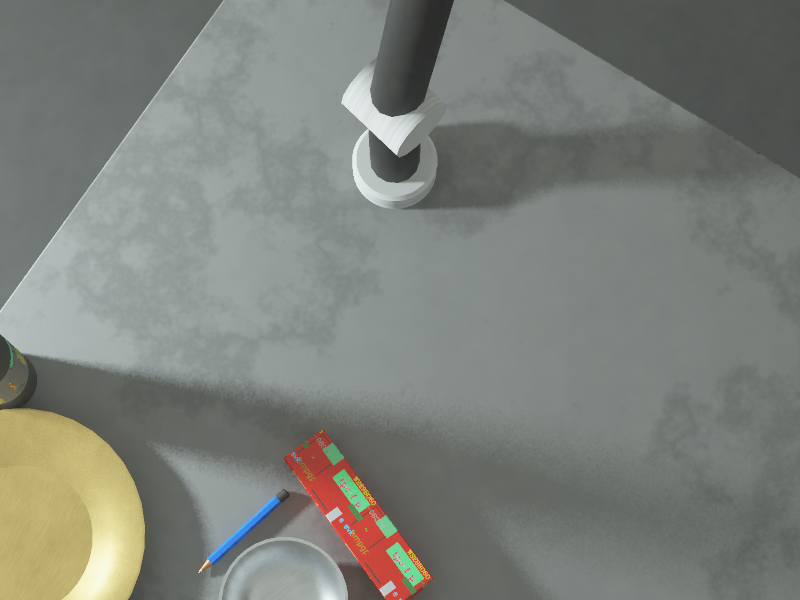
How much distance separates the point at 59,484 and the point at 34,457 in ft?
0.117

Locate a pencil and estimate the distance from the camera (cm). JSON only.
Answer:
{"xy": [245, 529], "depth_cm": 160.4}

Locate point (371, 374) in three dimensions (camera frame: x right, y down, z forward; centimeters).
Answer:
(-2.8, 7.3, 164.7)

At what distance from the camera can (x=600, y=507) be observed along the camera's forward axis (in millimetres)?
1618

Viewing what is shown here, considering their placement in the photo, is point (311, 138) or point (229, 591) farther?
point (311, 138)

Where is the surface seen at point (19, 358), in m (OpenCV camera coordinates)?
(-0.356, 0.055, 1.573)

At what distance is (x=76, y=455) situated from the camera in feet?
5.302

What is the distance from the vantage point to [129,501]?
62.96 inches

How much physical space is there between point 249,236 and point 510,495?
36.4cm

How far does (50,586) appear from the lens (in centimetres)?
159.7

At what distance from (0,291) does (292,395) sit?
0.810 meters

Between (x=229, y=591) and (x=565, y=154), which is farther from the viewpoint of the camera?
(x=565, y=154)

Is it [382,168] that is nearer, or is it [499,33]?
[382,168]

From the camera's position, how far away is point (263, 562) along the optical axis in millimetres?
1596

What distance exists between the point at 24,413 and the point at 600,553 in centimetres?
56.8

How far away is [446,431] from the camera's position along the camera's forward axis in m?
1.635

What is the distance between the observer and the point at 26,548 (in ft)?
5.266

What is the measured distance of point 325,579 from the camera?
159.2cm
